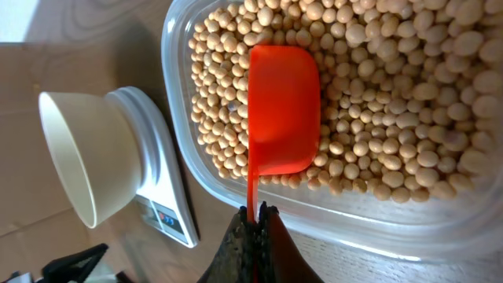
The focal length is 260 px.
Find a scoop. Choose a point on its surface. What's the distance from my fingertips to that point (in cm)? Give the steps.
Where the fingertips would meet: at (248, 233), depth ≈ 9.5 cm
Scoop: at (284, 79), depth ≈ 10.1 cm
Forward = object depth - fingertip depth = 10.1 - 9.5 = 0.6 cm
Right of the fingertips ≈ 1.4 cm
Down from the fingertips ≈ -5.9 cm
Total distance = sqrt(forward^2 + right^2 + down^2) = sqrt(0.6^2 + 1.4^2 + (-5.9)^2) = 6.1 cm
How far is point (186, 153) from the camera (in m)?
0.160
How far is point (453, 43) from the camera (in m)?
0.078
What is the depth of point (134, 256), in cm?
61.0
